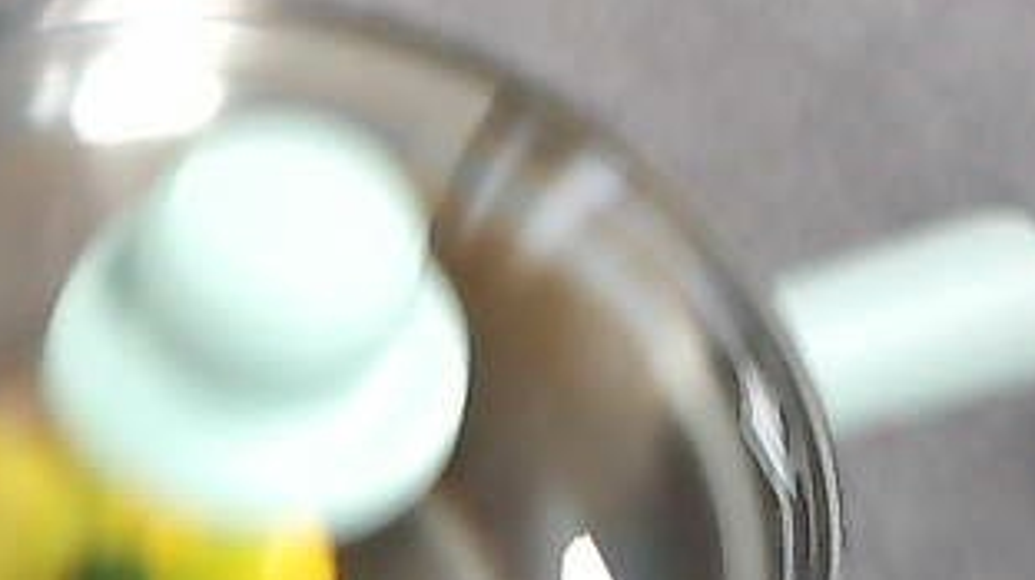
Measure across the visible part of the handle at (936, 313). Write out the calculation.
Actual span: about 3.1 cm
Edges: (910, 234), (966, 401)
Span in the image = sqrt((966 - 910)^2 + (401 - 234)^2) = 176 px
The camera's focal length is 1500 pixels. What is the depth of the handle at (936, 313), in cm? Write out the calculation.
Distance = focal length * actual span / span in the image = 1500 * 3.1 / 176 = 26.4 cm
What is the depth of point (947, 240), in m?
0.266
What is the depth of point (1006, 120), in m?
0.464
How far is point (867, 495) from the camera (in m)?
0.380
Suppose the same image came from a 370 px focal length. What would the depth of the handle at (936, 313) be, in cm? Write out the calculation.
Distance = focal length * actual span / span in the image = 370 * 3.1 / 176 = 6.5 cm
